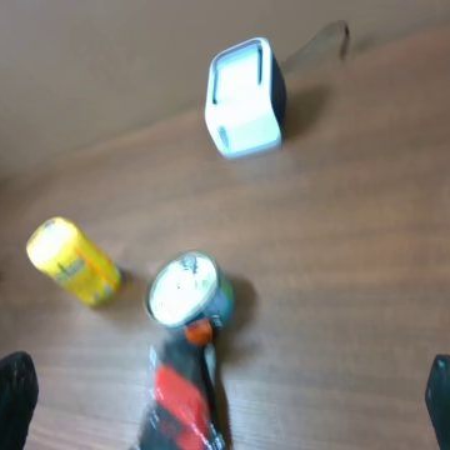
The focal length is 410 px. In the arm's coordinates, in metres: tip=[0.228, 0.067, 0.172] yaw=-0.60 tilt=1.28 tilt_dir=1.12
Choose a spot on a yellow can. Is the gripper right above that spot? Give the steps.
Yellow can: at (65, 255)
Where the gripper would land: below the image
Error right in the image ≈ -0.245 m
Error up in the image ≈ 0.225 m
Image right, in the arm's axes = (cos(yaw), sin(yaw)) = (cos(-0.60), sin(-0.60)) = (0.825, -0.565)
Image up, in the arm's axes = (-sin(yaw), cos(yaw)) = (0.565, 0.825)
Move = error right × image right + error up × image up = -0.245 × (0.825, -0.565) + 0.225 × (0.565, 0.825) = (-0.075, 0.324) m
Target = tip + move = (0.228, 0.067) + (-0.075, 0.324) = (0.153, 0.391) m
Length of the move = √((-0.075)² + 0.324²) = 0.333 m
Lined up (within 0.02 m)? 0.333 ≥ 0.02, so no
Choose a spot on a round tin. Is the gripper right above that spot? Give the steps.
Round tin: at (190, 294)
Where the gripper would land: below the image
Error right in the image ≈ -0.120 m
Error up in the image ≈ 0.166 m
Image right, in the arm's axes = (cos(yaw), sin(yaw)) = (cos(-0.60), sin(-0.60)) = (0.825, -0.565)
Image up, in the arm's axes = (-sin(yaw), cos(yaw)) = (0.565, 0.825)
Move = error right × image right + error up × image up = -0.120 × (0.825, -0.565) + 0.166 × (0.565, 0.825) = (-0.005, 0.205) m
Target = tip + move = (0.228, 0.067) + (-0.005, 0.205) = (0.223, 0.272) m
Length of the move = √((-0.005)² + 0.205²) = 0.205 m
Lined up (within 0.02 m)? 0.205 ≥ 0.02, so no
